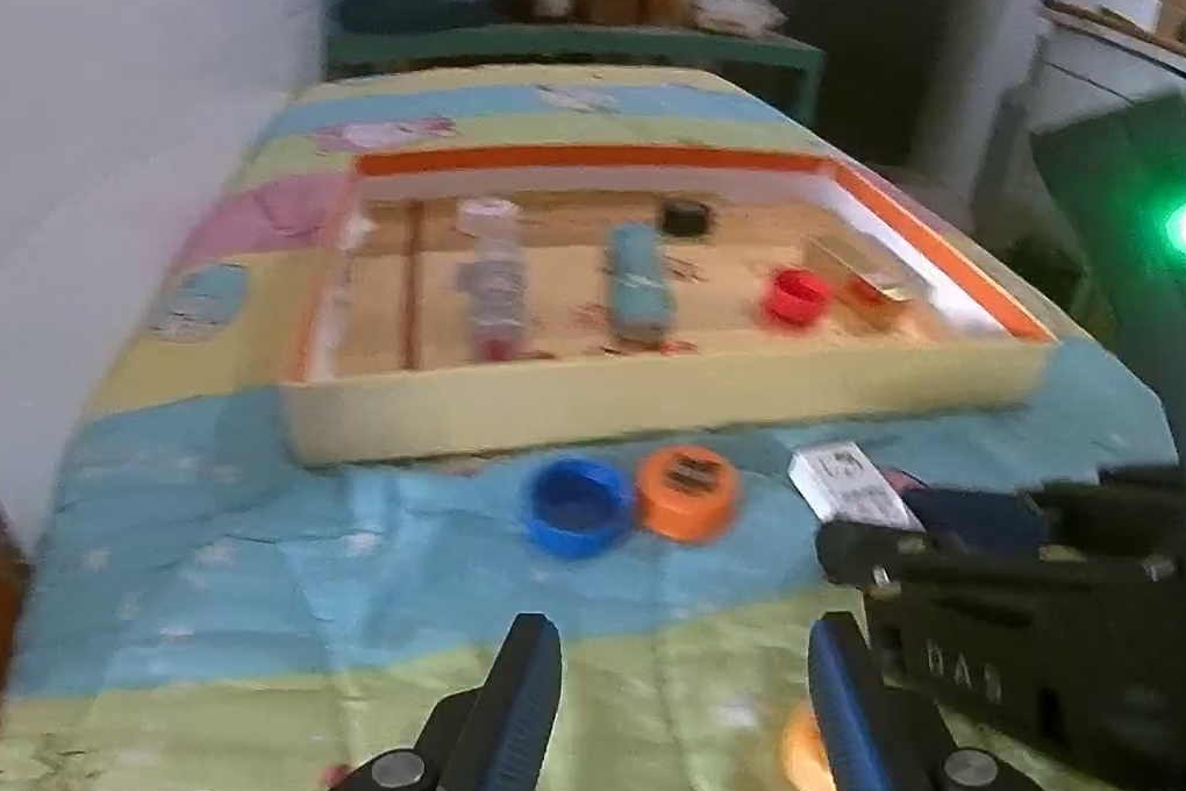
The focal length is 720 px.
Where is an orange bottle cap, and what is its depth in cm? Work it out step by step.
Location: (687, 486)
Opposite edges: (637, 493), (738, 493)
Apparent size = 738 − 637 = 101 px
True size ≈ 3.0 cm
Depth = focal length × true size ÷ apparent size = 720 × 3.0 ÷ 101 = 21.4 cm
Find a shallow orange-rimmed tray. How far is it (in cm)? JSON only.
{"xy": [364, 323], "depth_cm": 26.7}
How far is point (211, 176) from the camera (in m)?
0.37
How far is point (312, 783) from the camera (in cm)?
13.2
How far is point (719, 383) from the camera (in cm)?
23.4
